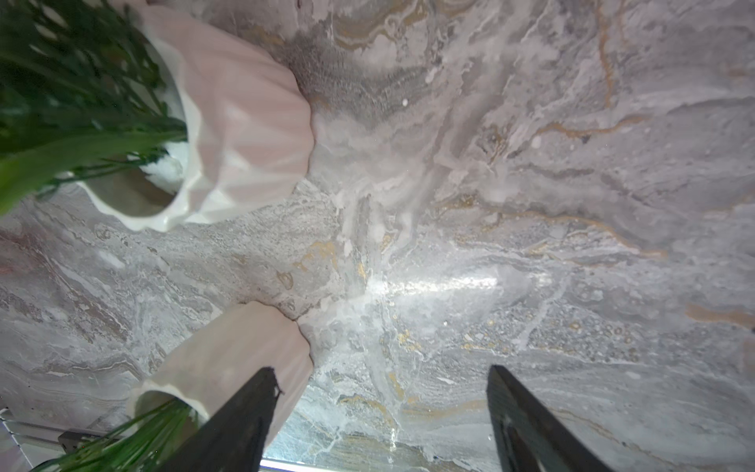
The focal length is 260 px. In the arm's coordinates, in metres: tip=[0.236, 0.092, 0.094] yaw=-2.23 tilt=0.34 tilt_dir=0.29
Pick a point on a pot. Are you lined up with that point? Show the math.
Pot: pixel (242, 105)
Where the gripper would land: (415, 278)
Offset right in the picture ≈ -0.069 m
Offset up in the picture ≈ 0.092 m
Picture right, in the arm's axes = (cos(yaw), sin(yaw)) = (cos(-2.23), sin(-2.23)) = (-0.612, -0.790)
Picture up, in the arm's axes = (-sin(yaw), cos(yaw)) = (0.790, -0.612)
Move = offset right × picture right + offset up × picture up = -0.069 × (-0.612, -0.790) + 0.092 × (0.790, -0.612) = (0.115, -0.002) m
Target = tip + move = (0.236, 0.092) + (0.115, -0.002) = (0.351, 0.090) m
Distance to move = √(0.115² + (-0.002)²) = 0.115 m
Lined up (within 0.02 m)? 0.115 ≥ 0.02, so no
